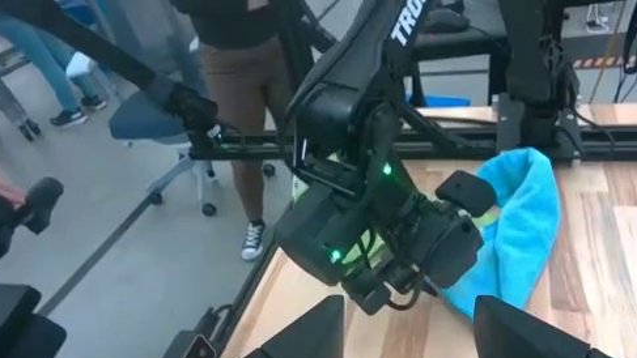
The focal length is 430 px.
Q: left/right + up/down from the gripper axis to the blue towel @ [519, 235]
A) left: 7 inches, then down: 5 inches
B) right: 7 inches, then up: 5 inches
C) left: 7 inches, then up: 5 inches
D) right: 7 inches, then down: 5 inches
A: D
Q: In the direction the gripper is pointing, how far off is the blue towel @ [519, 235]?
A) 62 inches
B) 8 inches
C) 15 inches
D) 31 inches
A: C
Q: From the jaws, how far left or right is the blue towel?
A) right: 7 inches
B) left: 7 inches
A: A
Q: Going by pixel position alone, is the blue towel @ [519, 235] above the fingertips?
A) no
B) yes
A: B
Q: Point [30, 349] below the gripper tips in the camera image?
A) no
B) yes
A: B
